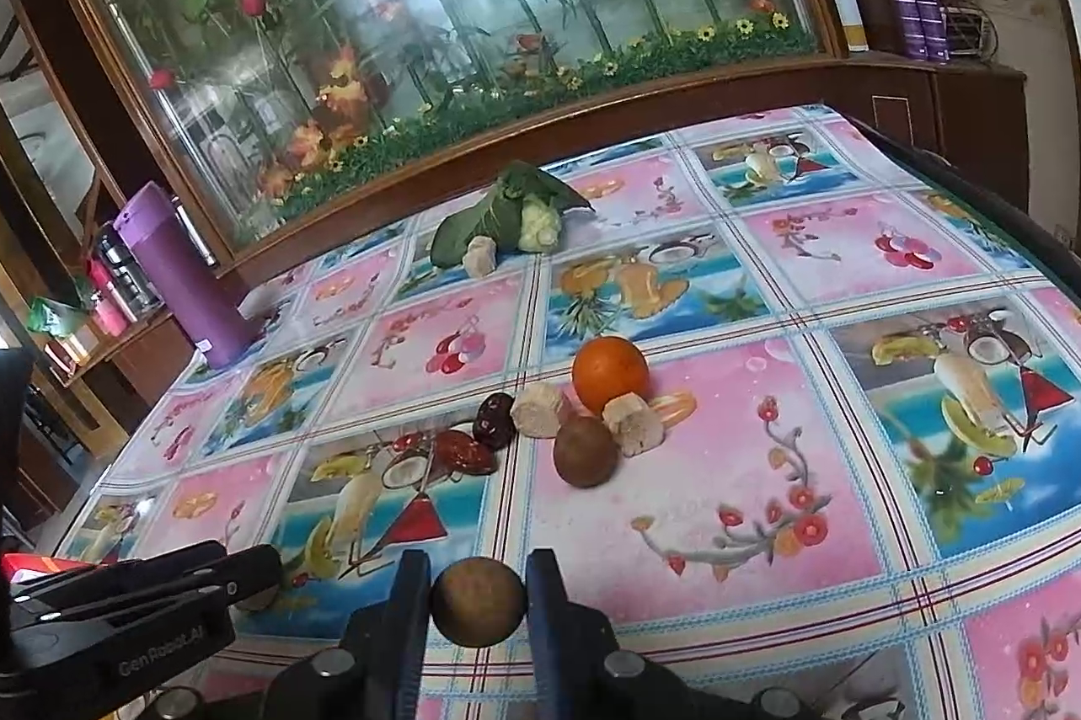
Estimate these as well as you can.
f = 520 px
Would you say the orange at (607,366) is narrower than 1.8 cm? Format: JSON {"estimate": false}
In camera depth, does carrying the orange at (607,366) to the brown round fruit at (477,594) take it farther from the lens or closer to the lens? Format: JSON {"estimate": "closer"}
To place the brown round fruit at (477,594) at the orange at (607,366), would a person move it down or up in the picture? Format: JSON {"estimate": "up"}
